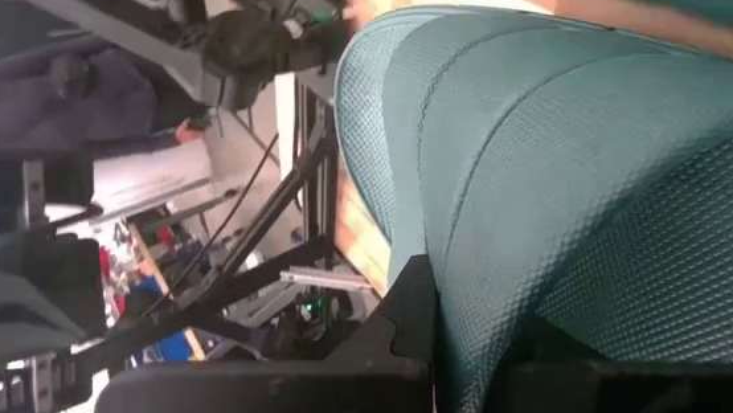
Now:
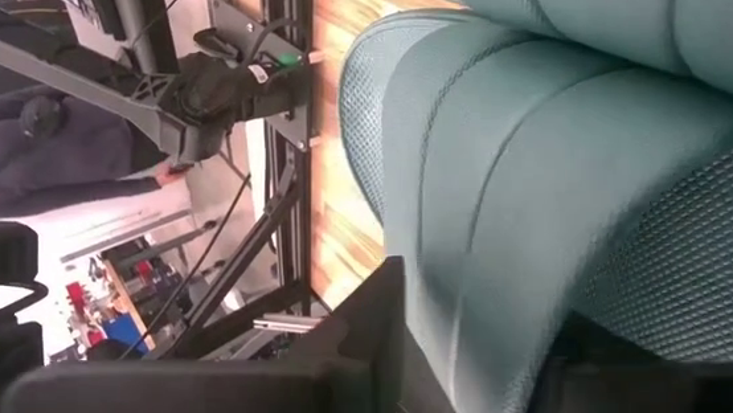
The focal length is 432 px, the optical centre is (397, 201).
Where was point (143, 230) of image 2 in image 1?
[165, 197]
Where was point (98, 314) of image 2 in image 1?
[124, 276]
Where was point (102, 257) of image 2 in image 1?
[126, 222]
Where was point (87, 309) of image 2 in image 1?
[113, 272]
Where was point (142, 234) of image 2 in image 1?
[164, 202]
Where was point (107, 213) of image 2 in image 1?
[131, 178]
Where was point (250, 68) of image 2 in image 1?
[285, 23]
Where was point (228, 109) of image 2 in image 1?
[265, 61]
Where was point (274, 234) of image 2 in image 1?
[300, 192]
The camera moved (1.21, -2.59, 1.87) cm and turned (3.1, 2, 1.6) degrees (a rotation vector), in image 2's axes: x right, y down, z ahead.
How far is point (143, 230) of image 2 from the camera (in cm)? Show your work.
Match in image 1: (165, 197)
Lens distortion: small
Corrected for the turn = (165, 197) rotated by (-3.1, -2, -1.6) degrees = (145, 227)
Shift in y = 227 - 230 = -3 px, too small to triangulate
Estimated depth: about 389.6 cm
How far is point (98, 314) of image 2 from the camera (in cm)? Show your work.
Match in image 1: (124, 276)
Lens distortion: small
Corrected for the turn = (124, 276) rotated by (-3.1, -2, -1.6) degrees = (102, 310)
Shift in x = 102 - 98 = 4 px, too small to triangulate
Estimated depth: about 336.3 cm
